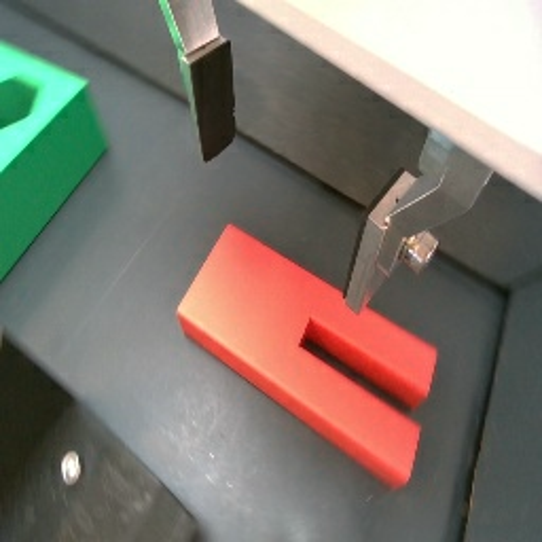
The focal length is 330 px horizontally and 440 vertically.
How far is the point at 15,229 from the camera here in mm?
244

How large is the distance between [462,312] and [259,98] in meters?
0.209

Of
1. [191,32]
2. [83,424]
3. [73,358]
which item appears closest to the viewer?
[191,32]

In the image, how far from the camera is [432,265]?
25.4 cm

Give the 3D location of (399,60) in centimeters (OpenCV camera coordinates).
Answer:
(2.7, -3.2, 6.7)

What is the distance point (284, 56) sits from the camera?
0.277 meters

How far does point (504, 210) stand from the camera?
22.8cm

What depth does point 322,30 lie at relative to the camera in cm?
7.6

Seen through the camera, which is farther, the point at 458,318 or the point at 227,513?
the point at 458,318

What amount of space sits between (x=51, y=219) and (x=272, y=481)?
232 mm

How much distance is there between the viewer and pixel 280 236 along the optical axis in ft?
0.868

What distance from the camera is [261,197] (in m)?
0.281

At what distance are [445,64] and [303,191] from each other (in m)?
0.223

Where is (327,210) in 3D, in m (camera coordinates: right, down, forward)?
(0.052, -0.038, 0.276)

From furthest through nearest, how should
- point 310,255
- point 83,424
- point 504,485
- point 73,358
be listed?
point 310,255 → point 73,358 → point 83,424 → point 504,485

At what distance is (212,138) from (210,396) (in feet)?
0.396

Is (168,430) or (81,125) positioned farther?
(81,125)

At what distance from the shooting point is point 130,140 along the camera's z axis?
309 mm

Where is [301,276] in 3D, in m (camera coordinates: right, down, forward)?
(0.025, 0.003, 0.221)

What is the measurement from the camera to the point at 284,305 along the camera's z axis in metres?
0.211

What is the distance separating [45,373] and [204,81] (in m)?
0.143

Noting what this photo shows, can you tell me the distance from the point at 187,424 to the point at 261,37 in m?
0.241
